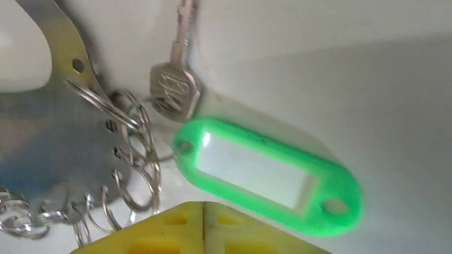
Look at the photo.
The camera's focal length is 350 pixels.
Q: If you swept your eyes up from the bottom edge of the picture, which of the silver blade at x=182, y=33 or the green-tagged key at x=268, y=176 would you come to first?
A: the green-tagged key
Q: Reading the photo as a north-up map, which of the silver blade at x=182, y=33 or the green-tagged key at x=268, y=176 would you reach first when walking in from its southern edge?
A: the green-tagged key
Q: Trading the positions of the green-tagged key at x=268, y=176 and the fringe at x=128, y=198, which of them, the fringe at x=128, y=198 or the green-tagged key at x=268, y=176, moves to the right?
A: the fringe
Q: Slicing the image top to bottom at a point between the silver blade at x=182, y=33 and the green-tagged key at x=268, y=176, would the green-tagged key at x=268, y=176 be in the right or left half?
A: right
